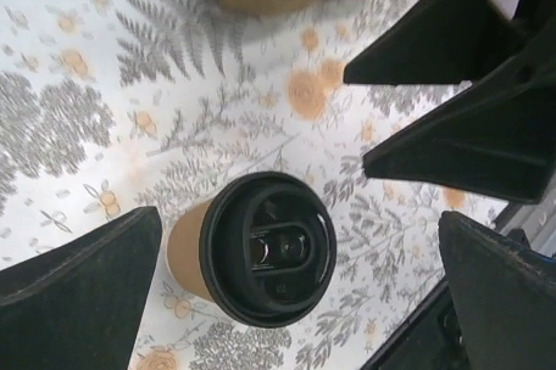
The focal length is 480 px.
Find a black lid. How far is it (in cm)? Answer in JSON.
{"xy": [267, 233], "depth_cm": 26.1}
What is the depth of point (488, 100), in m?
0.19
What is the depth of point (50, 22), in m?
0.31
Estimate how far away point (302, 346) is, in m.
0.39
